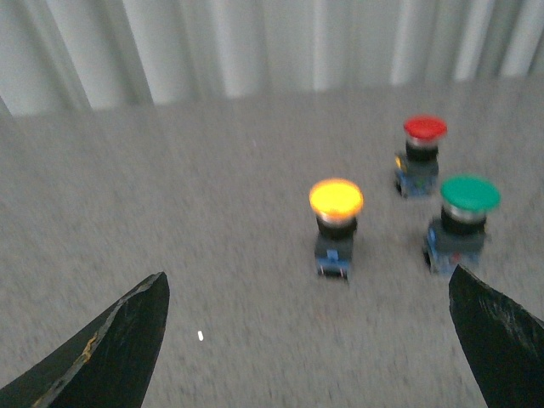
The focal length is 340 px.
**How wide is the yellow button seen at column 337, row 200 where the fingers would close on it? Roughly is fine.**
38 mm

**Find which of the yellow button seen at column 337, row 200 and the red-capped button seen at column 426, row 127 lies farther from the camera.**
the red-capped button

